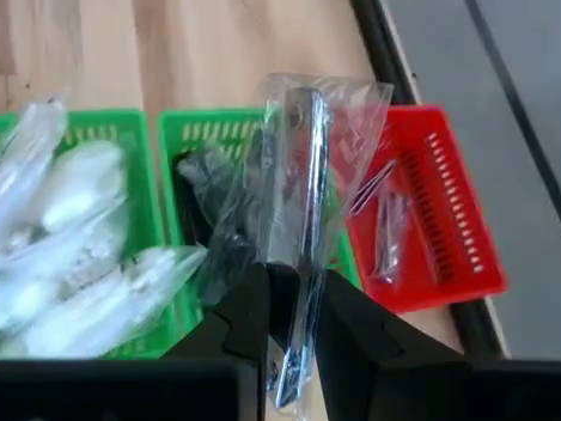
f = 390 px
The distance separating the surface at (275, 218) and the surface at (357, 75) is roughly 336 mm.
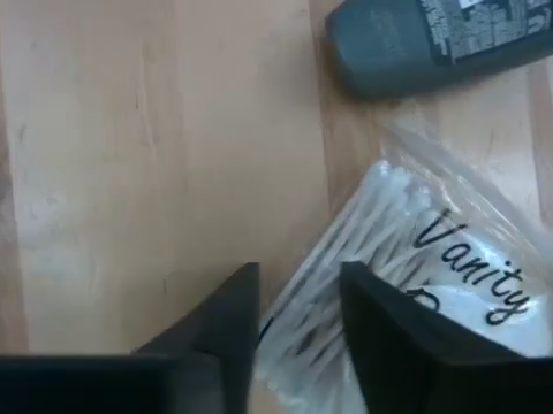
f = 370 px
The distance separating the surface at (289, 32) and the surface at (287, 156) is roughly 39 mm.
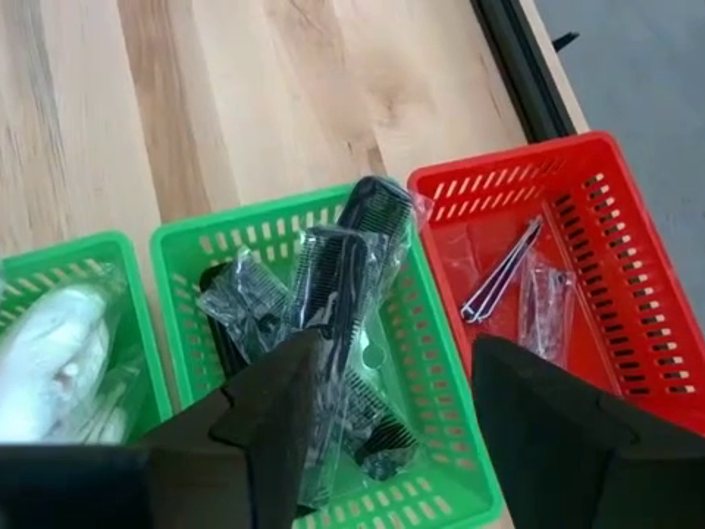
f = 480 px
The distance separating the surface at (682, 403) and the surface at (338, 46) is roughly 279 mm.
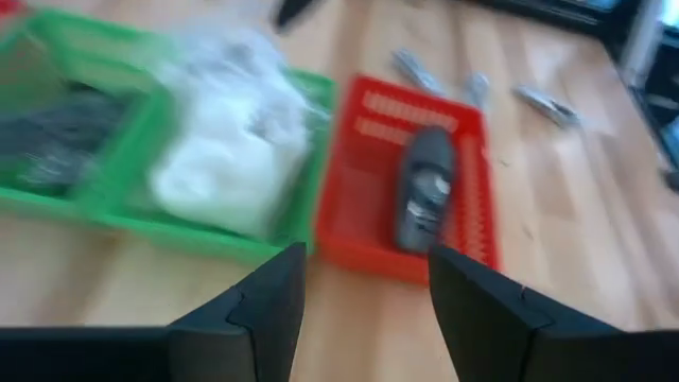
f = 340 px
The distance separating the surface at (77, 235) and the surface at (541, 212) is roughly 364 mm.
